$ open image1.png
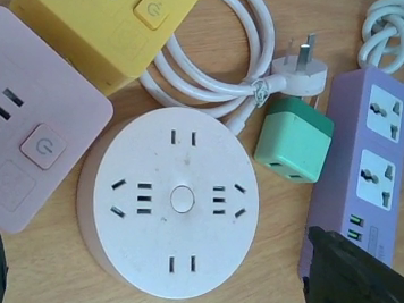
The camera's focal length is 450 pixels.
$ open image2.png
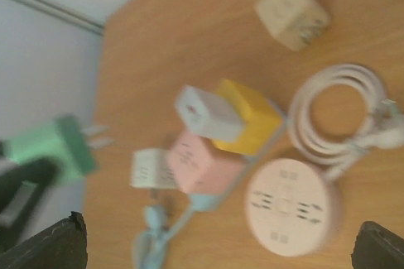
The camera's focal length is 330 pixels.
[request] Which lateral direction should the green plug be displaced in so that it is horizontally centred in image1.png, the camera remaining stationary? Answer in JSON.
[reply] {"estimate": "left"}
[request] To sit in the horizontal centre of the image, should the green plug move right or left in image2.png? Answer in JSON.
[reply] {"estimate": "right"}
